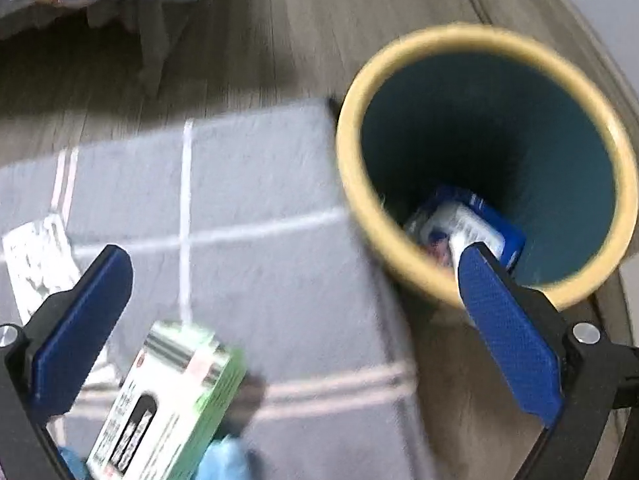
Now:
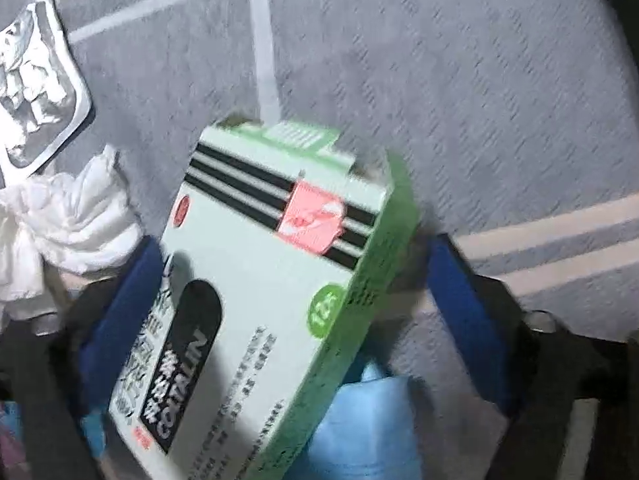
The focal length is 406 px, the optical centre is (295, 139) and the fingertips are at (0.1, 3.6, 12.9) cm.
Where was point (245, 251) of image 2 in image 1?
[168, 380]
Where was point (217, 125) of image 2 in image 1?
[160, 324]
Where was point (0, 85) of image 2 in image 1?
[24, 269]
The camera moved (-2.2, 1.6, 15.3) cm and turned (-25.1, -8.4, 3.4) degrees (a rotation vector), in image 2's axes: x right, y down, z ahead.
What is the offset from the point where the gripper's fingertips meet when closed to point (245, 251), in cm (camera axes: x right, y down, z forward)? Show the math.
Same point in image 1: (168, 380)
Lens distortion: too large to triangulate
Depth: about 10.7 cm
Right of the camera: about -1.4 cm
Down from the camera: about 3.1 cm
Offset = (right, down, depth) - fingertips = (-1.4, 3.1, 10.7) - (0.1, 3.6, 12.9) = (-1.5, -0.5, -2.2) cm
If I closed now, would that point be between the fingertips? maybe
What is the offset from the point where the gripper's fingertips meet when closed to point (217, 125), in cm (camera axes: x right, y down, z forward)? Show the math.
Same point in image 1: (160, 324)
Lens distortion: too large to triangulate
Depth: about 13.5 cm
Right of the camera = (x - centre x) * depth / focal length = (217 - 295) * 13.5 / 406 = -2.6 cm
Down from the camera = (y - centre y) * depth / focal length = (125 - 139) * 13.5 / 406 = -0.5 cm
Offset = (right, down, depth) - fingertips = (-2.6, -0.5, 13.5) - (0.1, 3.6, 12.9) = (-2.7, -4.1, 0.6) cm
If I closed now, would that point be between the fingertips? no
